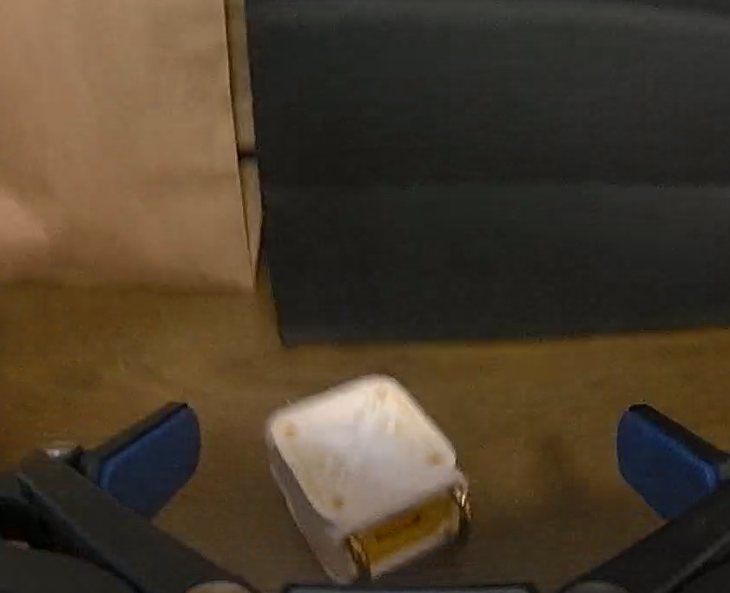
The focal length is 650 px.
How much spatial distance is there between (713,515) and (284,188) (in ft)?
0.56

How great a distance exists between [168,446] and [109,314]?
0.17 metres

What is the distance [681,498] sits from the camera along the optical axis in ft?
0.32

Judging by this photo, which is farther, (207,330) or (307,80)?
(207,330)

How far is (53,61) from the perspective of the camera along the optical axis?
0.749 feet

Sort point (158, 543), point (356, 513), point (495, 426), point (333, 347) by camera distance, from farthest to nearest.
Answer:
point (333, 347), point (495, 426), point (356, 513), point (158, 543)

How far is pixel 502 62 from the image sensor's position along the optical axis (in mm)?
188

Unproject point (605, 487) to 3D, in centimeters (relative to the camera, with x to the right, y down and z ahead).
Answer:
(7.5, 6.1, 18.7)

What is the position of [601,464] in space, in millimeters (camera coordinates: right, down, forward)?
(76, 56, 195)

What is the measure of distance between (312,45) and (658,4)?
4.37 inches

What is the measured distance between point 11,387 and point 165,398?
68 millimetres

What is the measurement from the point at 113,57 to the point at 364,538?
19.7 cm

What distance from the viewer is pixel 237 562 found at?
17.2 centimetres

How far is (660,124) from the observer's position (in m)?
0.20

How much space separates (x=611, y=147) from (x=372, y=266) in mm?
93

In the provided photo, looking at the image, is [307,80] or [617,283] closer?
[307,80]

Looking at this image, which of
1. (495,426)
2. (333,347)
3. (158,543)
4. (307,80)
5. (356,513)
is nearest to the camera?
(158,543)

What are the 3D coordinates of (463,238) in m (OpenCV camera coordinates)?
(0.034, -0.020, 0.221)

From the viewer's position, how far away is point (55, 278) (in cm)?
28.0

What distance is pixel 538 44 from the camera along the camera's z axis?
18.4 cm

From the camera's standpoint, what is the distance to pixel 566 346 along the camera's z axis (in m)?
0.24

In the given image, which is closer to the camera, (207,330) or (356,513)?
(356,513)

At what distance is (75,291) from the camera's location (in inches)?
10.94
